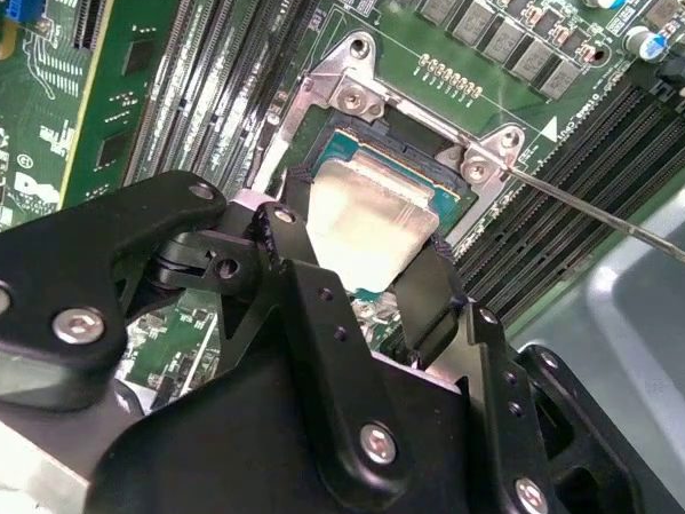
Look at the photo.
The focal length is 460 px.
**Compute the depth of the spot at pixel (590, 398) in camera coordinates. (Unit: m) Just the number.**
0.106

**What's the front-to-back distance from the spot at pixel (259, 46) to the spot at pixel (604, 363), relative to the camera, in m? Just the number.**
0.030

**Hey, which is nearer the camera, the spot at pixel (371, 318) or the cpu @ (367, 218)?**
cpu @ (367, 218)

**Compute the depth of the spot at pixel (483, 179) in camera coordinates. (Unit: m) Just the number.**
0.147

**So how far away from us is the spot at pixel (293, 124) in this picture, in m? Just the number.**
0.142

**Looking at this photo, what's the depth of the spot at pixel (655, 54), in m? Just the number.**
0.123

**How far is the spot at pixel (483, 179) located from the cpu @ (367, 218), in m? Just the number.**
0.040

